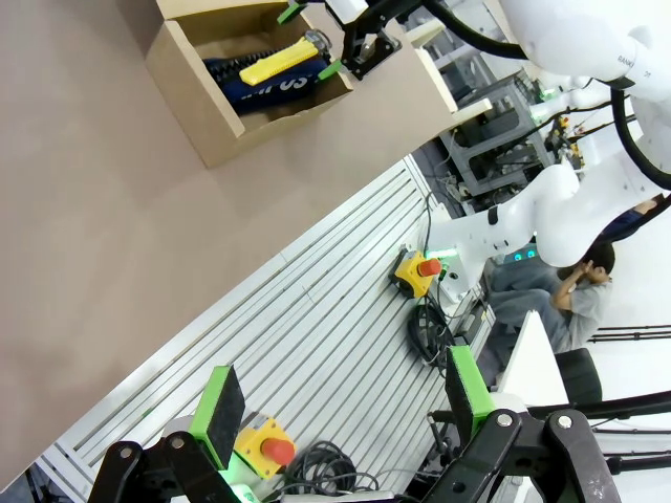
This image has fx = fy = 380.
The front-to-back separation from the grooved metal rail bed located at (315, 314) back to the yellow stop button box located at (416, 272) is 0.126 m.
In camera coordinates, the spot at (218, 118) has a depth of 0.396 m.
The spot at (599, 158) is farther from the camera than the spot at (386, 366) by 1.265 m.
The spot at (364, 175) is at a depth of 0.656 m.
